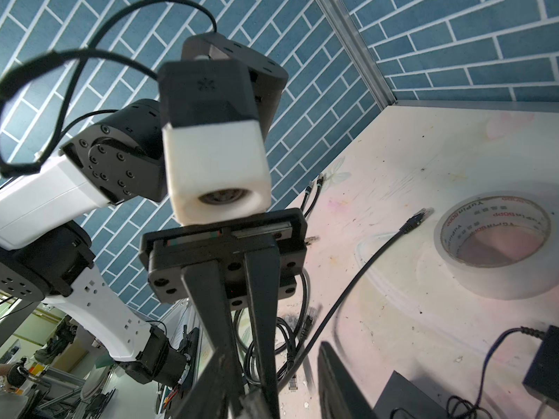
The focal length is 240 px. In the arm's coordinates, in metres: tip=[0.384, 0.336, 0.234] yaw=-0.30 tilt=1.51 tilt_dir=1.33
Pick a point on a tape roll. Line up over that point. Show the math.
Tape roll: pixel (500, 246)
Where the gripper would land: below the image
Error right in the image ≈ 0.147 m
Error up in the image ≈ 0.148 m
Image right, in the arm's axes = (cos(yaw), sin(yaw)) = (cos(-0.30), sin(-0.30)) = (0.955, -0.296)
Image up, in the arm's axes = (-sin(yaw), cos(yaw)) = (0.296, 0.955)
Move = error right × image right + error up × image up = 0.147 × (0.955, -0.296) + 0.148 × (0.296, 0.955) = (0.184, 0.098) m
Goal = tip + move = (0.384, 0.336) + (0.184, 0.098) = (0.568, 0.434) m
Length of the move = √(0.184² + 0.098²) = 0.208 m
Lined up before the move (within 0.02 m)? 0.208 ≥ 0.02, so no
